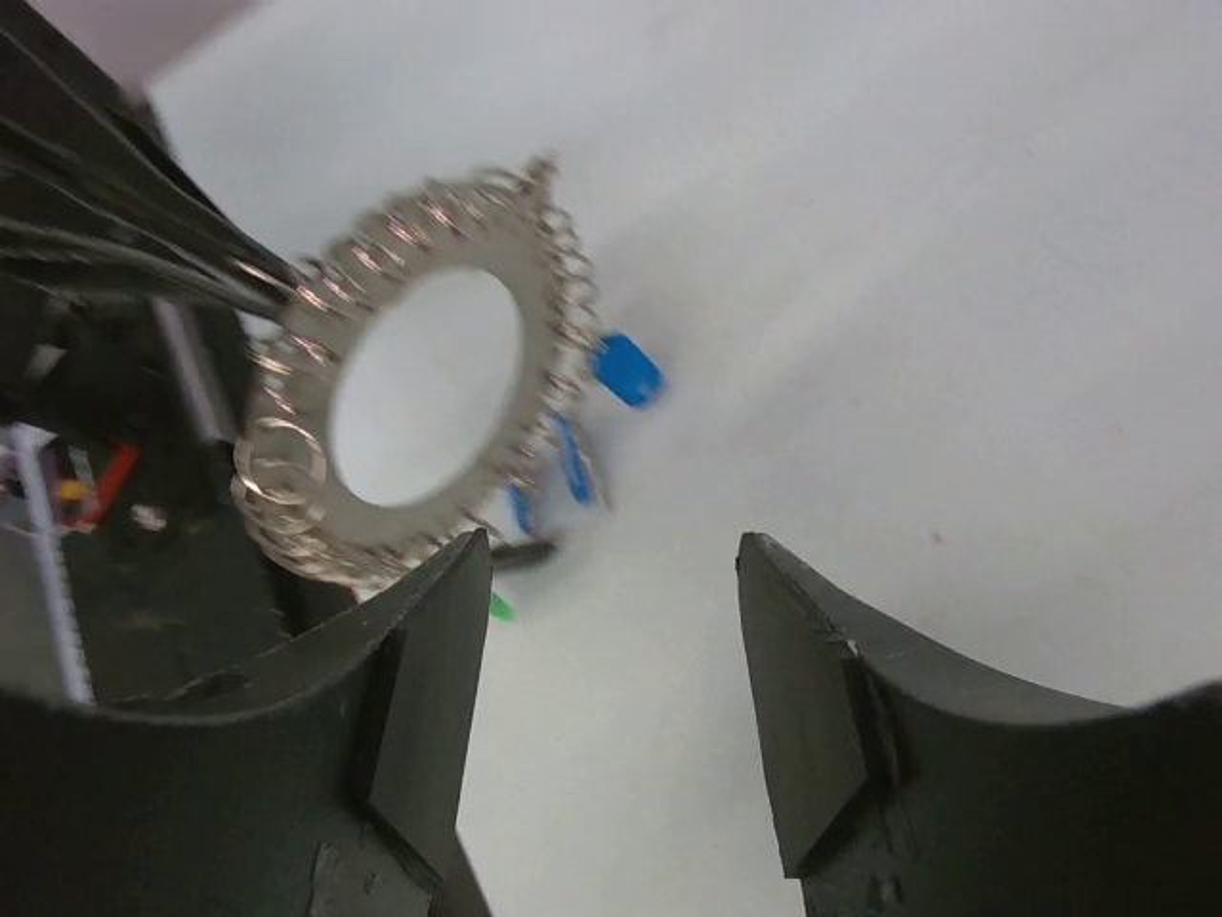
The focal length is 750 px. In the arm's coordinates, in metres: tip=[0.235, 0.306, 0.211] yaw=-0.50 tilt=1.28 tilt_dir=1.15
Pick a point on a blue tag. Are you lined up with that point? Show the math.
Blue tag: at (625, 371)
Where the gripper would land if it went straight down: (740, 661)
Gap right in the picture ~ -0.041 m
Gap up in the picture ~ 0.130 m
Picture right, in the arm's axes = (cos(yaw), sin(yaw)) = (cos(-0.50), sin(-0.50)) = (0.878, -0.479)
Picture up, in the arm's axes = (-sin(yaw), cos(yaw)) = (0.479, 0.878)
Move = gap right * picture right + gap up * picture up = -0.041 * (0.878, -0.479) + 0.130 * (0.479, 0.878) = (0.026, 0.134) m
New position = tip + move = (0.235, 0.306) + (0.026, 0.134) = (0.261, 0.440) m
Length of the move = sqrt(0.026**2 + 0.134**2) = 0.136 m
Lined up (within 0.02 m)? 0.136 >= 0.02, so no
